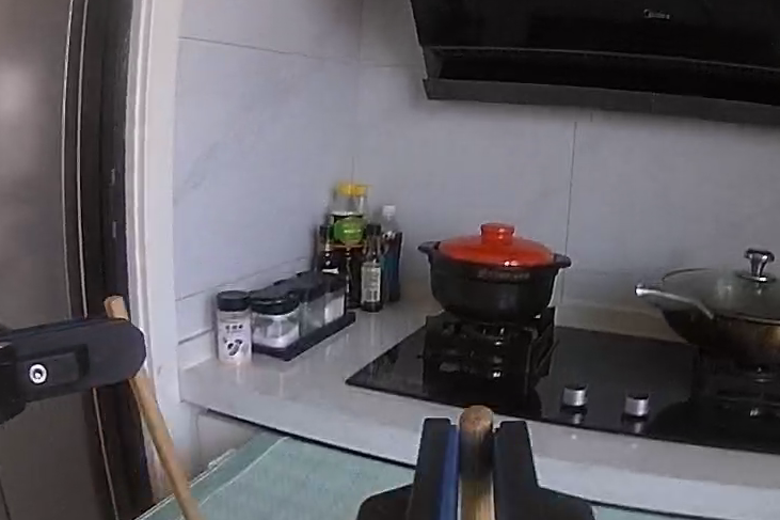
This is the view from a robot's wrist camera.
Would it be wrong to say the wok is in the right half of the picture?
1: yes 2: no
2
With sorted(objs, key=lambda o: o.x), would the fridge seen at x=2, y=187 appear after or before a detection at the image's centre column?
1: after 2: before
2
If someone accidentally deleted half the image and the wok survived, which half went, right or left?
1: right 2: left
2
